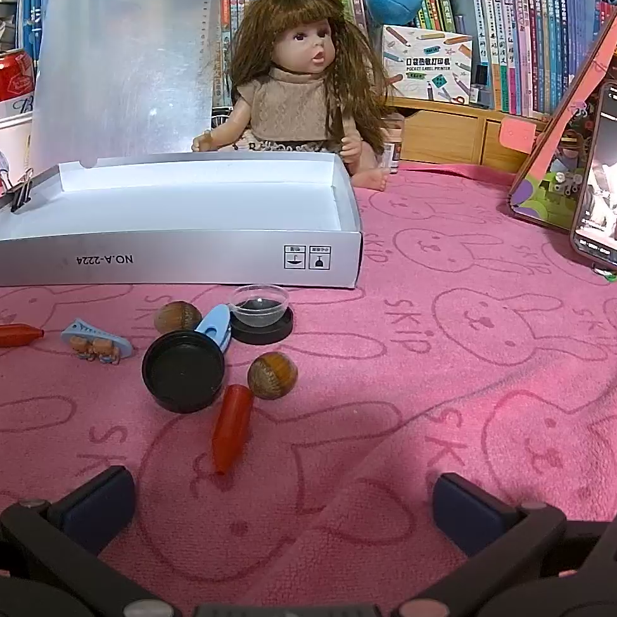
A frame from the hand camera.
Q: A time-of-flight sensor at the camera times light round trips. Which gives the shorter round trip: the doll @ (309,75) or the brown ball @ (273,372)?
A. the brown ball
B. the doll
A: A
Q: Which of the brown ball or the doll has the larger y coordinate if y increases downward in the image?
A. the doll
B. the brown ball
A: B
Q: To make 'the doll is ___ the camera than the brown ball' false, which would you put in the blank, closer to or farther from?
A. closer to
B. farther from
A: A
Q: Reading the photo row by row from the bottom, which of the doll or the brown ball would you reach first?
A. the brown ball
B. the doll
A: A
